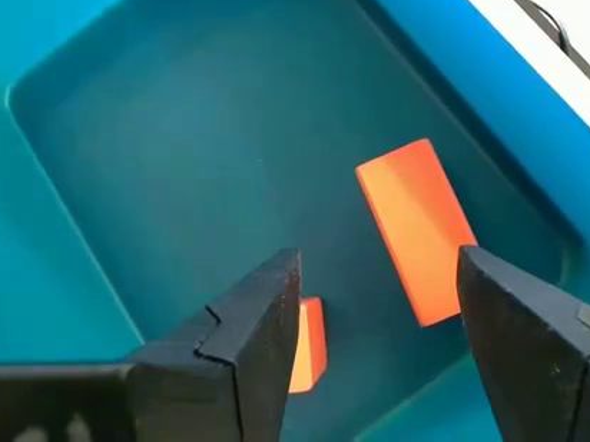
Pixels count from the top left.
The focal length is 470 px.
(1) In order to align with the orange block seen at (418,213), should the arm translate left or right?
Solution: right
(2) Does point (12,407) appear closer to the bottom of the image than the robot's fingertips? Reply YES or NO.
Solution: YES
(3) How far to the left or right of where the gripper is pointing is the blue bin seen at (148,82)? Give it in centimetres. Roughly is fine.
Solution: left by 10 centimetres
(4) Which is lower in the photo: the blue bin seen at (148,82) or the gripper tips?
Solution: the gripper tips
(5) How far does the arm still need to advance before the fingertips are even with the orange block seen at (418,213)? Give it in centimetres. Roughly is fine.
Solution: 5 centimetres
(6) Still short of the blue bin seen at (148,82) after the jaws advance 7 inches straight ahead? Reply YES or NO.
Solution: NO
